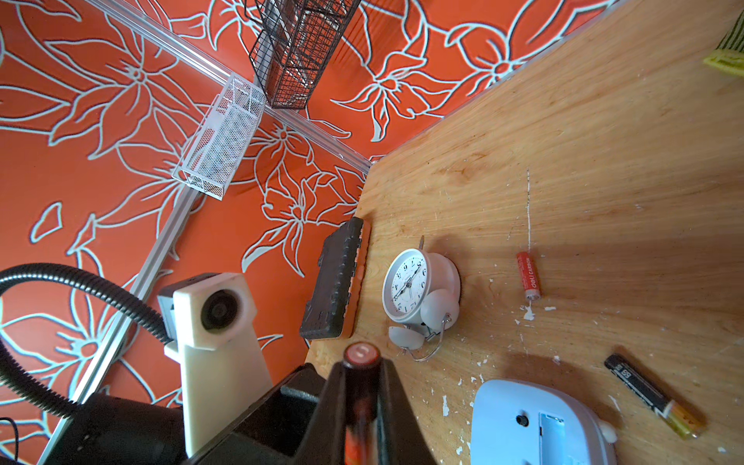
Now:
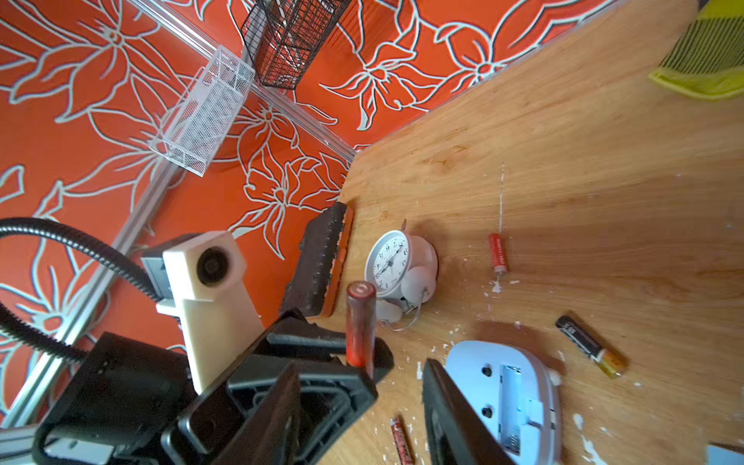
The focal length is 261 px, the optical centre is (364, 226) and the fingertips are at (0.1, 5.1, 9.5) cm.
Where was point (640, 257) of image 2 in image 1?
[712, 283]
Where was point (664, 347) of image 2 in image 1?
out of view
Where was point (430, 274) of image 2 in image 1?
[452, 298]
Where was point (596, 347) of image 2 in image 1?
[660, 397]
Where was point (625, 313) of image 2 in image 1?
[696, 355]
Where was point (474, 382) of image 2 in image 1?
[508, 434]
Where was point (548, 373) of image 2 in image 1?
[599, 427]
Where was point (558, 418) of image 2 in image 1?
out of view
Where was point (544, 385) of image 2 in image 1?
[595, 443]
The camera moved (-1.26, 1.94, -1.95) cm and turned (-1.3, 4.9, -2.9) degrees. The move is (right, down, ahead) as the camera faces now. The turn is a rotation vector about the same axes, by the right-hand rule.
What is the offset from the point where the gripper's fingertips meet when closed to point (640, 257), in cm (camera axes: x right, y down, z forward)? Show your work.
Same point in image 1: (712, 283)
Lens distortion: small
Corrected for the turn = (712, 283) rotated by (1.3, -4.9, 2.9) degrees = (652, 287)
Disparity in y = 287 - 257 = 30 px
Pixels from centre = 287 - 226 = 61 px
Depth = (focal length * move down - pixels from centre * move ahead) / disparity = (261 * 1.94 - 61 * (-1.95)) / 30 = (506.34 - (-118.95)) / 30 = 625.29 / 30 = 20.8 cm
Right of the camera ~ 22.2 cm
Down from the camera ~ 2.3 cm
From the fingertips = (right, down, depth) - fingertips = (22.2, 2.3, 20.8) - (0.1, 5.1, 9.5) = (22.1, -2.8, 11.3) cm
Would closing now pinch that exact spot? no
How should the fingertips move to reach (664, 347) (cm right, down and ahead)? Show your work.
Same point in image 1: out of view, so can't triangulate
Estimated depth ~ 18.6 cm
Right of the camera ~ 21.5 cm
Down from the camera ~ 8.0 cm
From the fingertips = (right, down, depth) - fingertips = (21.5, 8.0, 18.6) - (0.1, 5.1, 9.5) = (21.4, 2.9, 9.1) cm
Would closing now pinch that exact spot? no
